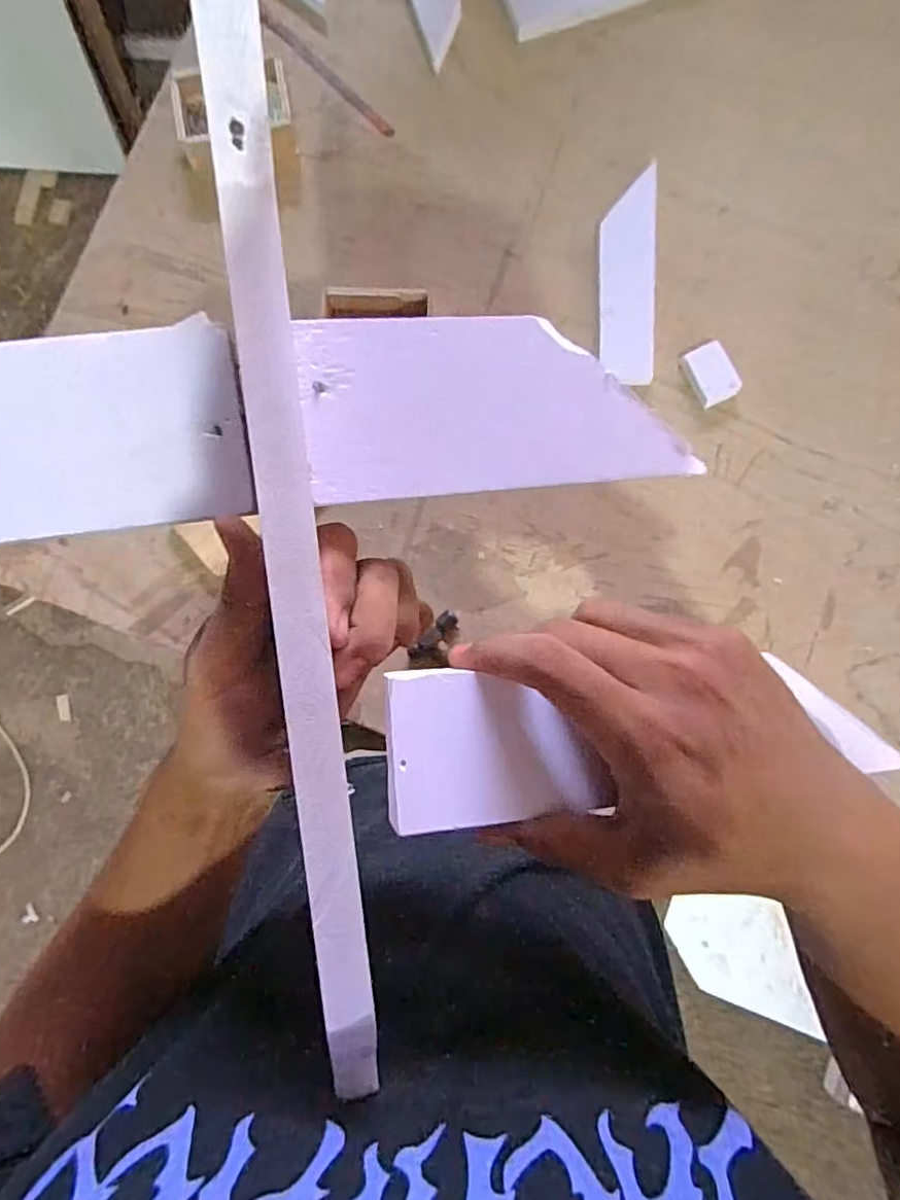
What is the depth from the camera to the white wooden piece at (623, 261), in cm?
68.3
